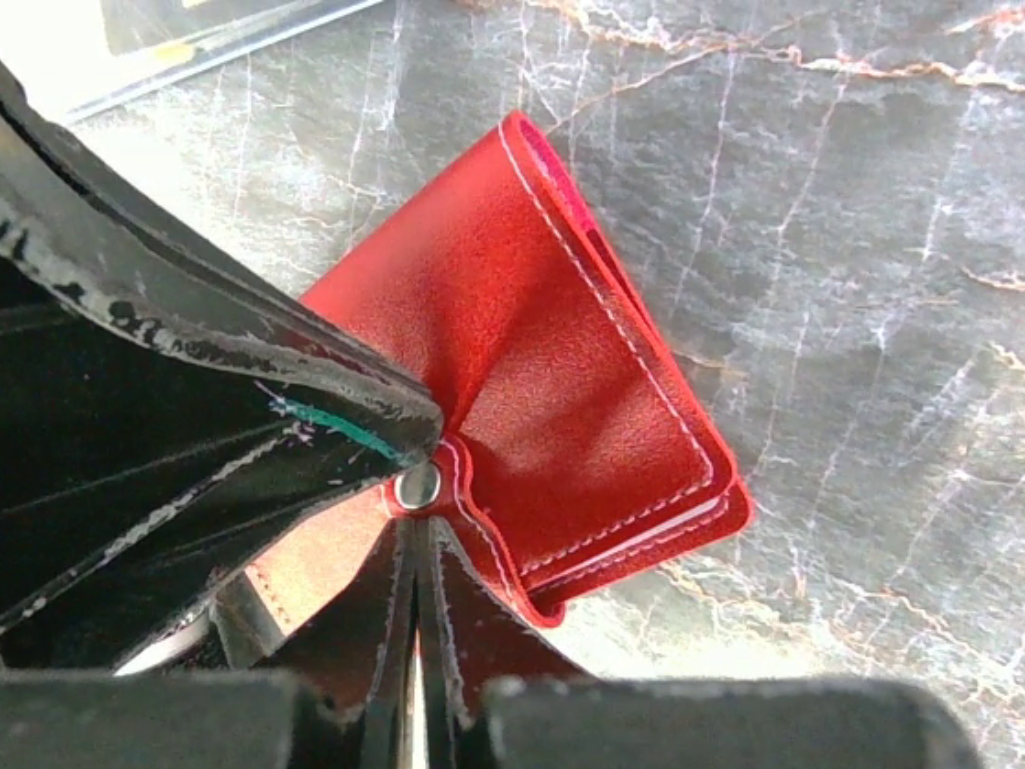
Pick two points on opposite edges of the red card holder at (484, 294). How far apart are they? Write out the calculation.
Real span ~ 7.6 cm
Edge pixels: (407, 202), (623, 576)
Apparent span = sqrt((623 - 407)**2 + (576 - 202)**2) = 432 px
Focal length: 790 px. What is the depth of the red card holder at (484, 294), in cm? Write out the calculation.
Distance from the camera = focal length * real span / apparent span = 790 * 7.6 / 432 = 13.9 cm
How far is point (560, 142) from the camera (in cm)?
13.9
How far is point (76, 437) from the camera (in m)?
0.091
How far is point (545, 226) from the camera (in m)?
0.129
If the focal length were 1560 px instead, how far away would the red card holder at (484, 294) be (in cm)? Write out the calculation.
Distance from the camera = focal length * real span / apparent span = 1560 * 7.6 / 432 = 27.4 cm
